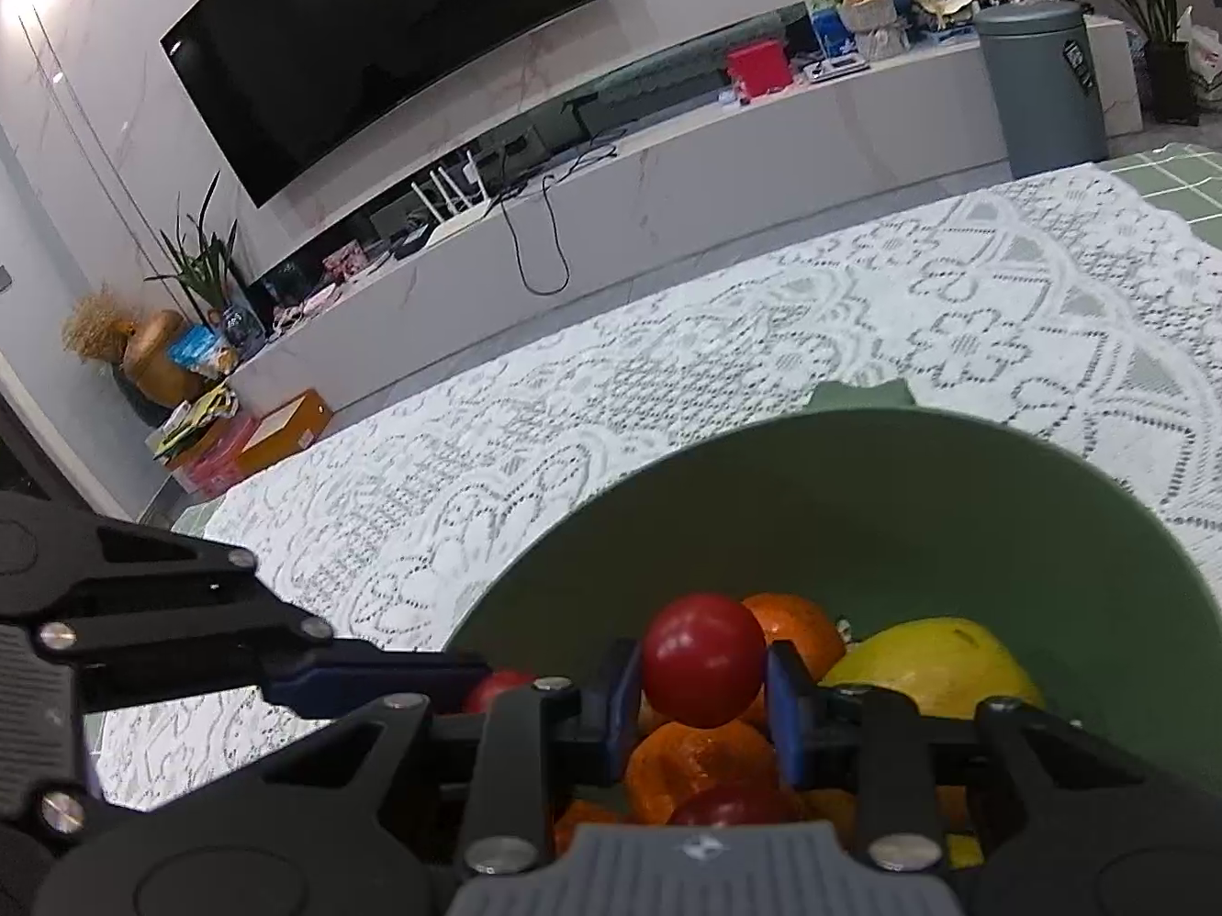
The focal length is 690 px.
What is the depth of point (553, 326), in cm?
166.0
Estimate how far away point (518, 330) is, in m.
1.732
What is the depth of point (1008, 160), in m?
1.429
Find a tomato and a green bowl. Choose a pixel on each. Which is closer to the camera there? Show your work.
Tomato: pixel (702, 643), depth ≈ 13.4 cm
Green bowl: pixel (886, 515), depth ≈ 19.6 cm
Comparison: 13.4 < 19.6
Answer: tomato
